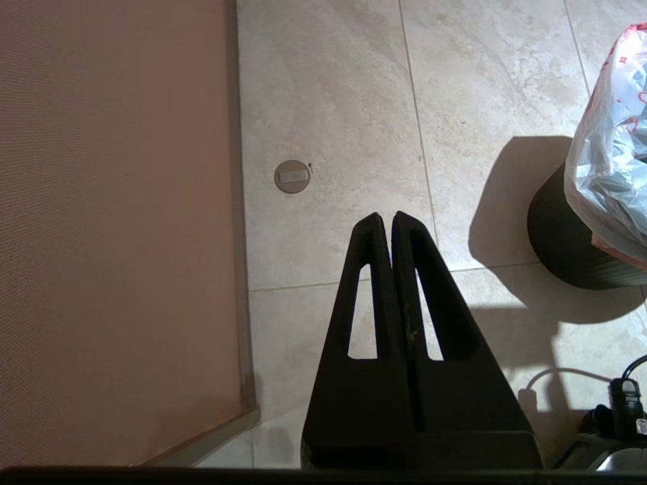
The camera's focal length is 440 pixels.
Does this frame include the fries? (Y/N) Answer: N
What is the distance between the camera and the spot at x=283, y=266, in centimetres? Answer: 68.9
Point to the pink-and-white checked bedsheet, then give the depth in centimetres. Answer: not in the image
Judging by depth only, is the spot at x=192, y=331 nearer to the viewer than the spot at x=274, y=459? (Y/N) Answer: Y
